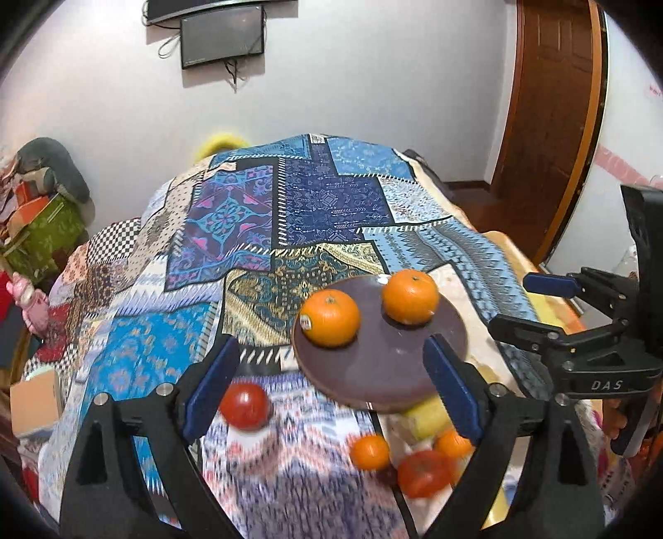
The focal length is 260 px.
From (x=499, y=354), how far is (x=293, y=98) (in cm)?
136.2

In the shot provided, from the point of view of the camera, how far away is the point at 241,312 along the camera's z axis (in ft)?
0.954

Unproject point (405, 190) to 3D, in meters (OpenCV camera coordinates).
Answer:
(0.158, -0.168, 0.521)

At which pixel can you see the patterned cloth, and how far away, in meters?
[265,232], 0.418 meters

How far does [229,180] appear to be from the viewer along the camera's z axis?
0.491 m

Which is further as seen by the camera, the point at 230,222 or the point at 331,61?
the point at 331,61

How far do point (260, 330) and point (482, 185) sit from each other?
2397 millimetres

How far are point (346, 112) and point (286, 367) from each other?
140.5 centimetres

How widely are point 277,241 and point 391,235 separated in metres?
0.195

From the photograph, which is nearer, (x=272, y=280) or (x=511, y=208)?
(x=272, y=280)

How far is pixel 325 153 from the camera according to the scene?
0.585 metres

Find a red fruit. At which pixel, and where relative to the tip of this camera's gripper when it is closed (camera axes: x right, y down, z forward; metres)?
[245, 404], offset (-0.073, 0.080, 0.052)

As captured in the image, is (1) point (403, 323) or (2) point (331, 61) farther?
(2) point (331, 61)

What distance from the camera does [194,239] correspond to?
40.8cm

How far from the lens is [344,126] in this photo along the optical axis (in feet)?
4.273

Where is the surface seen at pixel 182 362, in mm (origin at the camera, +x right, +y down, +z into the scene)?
(-172, 109, 241)

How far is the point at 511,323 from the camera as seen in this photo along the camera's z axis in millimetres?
126

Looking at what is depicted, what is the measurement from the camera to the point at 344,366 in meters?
0.246

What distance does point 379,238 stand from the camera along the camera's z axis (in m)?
0.429
